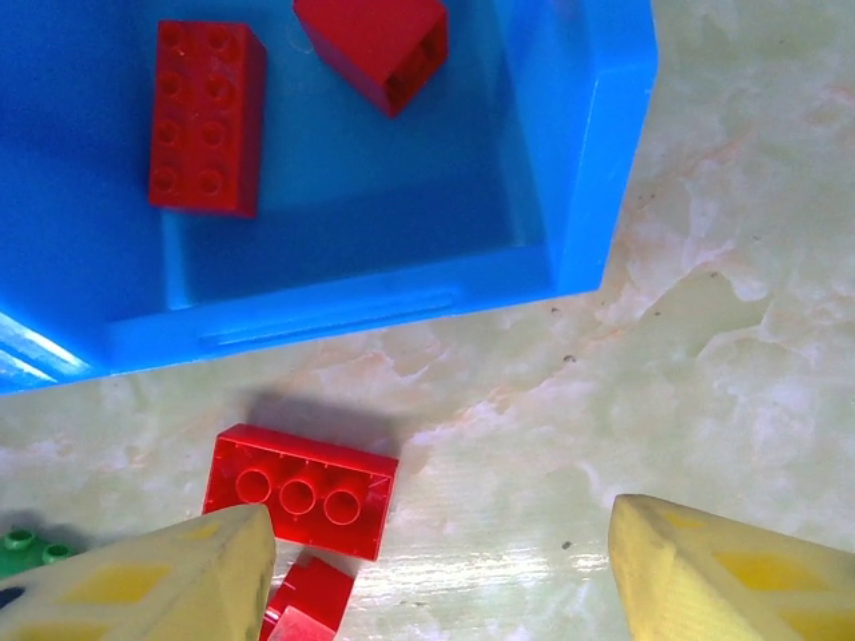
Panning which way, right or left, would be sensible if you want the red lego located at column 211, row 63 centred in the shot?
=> left
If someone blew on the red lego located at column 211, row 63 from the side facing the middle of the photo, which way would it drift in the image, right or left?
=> left
